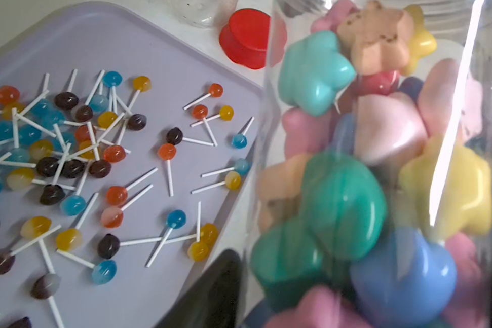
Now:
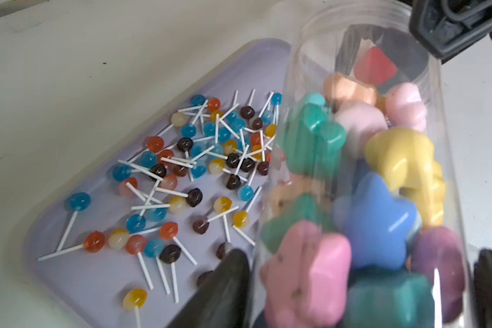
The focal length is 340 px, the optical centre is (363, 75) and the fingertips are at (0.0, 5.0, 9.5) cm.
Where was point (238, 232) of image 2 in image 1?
[66, 257]
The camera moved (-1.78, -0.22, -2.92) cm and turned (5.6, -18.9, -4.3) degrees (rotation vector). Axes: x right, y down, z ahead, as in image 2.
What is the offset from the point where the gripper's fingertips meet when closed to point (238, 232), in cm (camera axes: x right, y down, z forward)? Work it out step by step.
In image 1: (66, 257)
Lens distortion: small
Without the rotation = (66, 257) rotated by (-5.6, 18.9, 4.3) degrees = (204, 244)
Disparity in x = 204 − 238 = -34 px
Pixels from centre = 204 − 363 = -159 px
Depth = (focal length × move right − pixels from centre × move ahead) / disparity = (340 × (-1.78) − (-159) × (-2.92)) / (-34) = (-605.2 − 464.28) / (-34) = -1069.48 / (-34) = 31.5 cm
Right of the camera ≈ -11.6 cm
Down from the camera ≈ 13.6 cm
From the fingertips = (right, down, depth) − fingertips = (-11.6, 13.6, 31.5) − (0.0, 5.0, 9.5) = (-11.6, 8.6, 22.0) cm
If I closed now, would that point be between the fingertips? no
